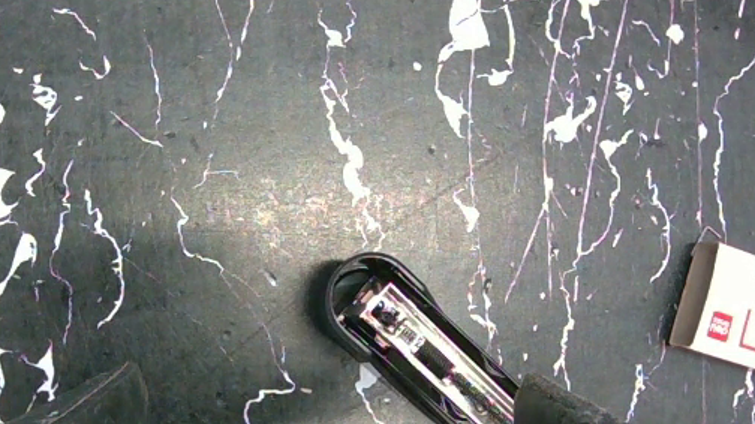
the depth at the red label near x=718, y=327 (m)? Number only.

0.228

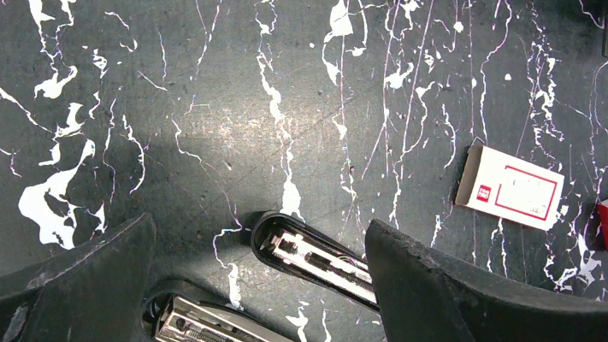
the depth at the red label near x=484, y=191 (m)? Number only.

0.228

